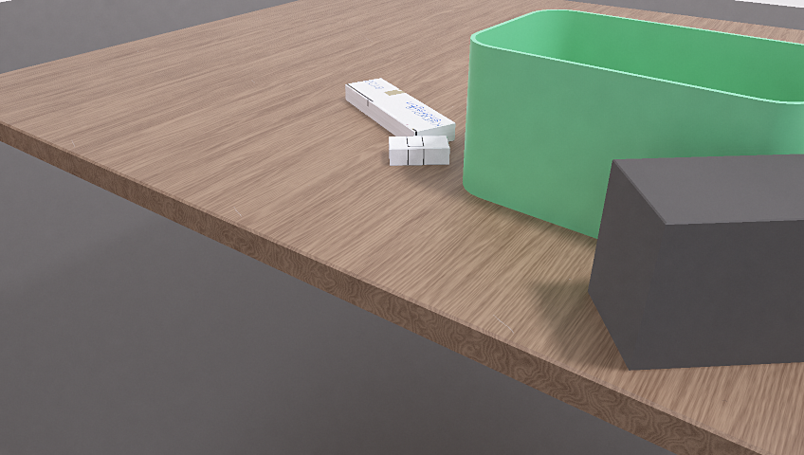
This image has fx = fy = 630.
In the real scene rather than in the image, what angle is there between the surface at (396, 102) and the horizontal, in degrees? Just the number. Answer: 0
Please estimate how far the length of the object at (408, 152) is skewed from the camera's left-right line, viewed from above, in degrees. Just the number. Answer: 2
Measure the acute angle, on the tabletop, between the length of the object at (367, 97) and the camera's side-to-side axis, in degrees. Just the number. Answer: 61
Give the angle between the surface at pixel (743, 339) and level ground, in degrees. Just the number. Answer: 90
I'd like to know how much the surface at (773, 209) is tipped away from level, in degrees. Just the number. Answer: 0
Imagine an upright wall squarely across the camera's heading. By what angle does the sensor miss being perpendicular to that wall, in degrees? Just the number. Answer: 59
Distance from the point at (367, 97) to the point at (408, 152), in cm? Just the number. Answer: 14.5
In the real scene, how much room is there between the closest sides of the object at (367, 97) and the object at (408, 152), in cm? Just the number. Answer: 0.6
